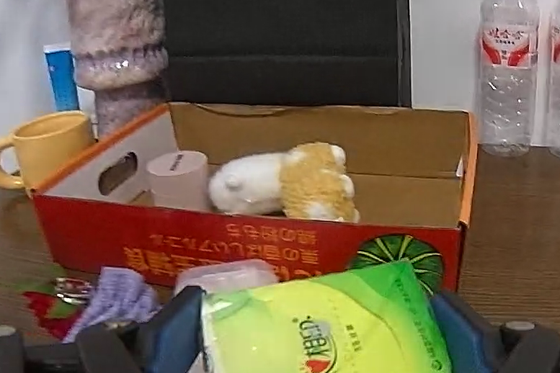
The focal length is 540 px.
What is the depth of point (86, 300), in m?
0.306
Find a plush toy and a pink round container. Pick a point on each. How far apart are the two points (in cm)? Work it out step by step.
Plush toy: pixel (285, 189), depth ≈ 42.9 cm
Pink round container: pixel (179, 177), depth ≈ 44.5 cm
Offset in the image plane ≈ 9.1 cm
Depth offset = 44.5 - 42.9 = 1.6 cm
Distance = sqrt(offset in the image plane^2 + depth offset^2) = sqrt(9.1^2 + 1.6^2) = 9.2 cm
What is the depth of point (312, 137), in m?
0.542
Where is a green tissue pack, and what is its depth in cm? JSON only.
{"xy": [327, 355], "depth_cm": 12.1}
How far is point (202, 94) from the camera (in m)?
0.565
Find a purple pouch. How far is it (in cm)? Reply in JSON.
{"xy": [119, 292], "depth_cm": 30.2}
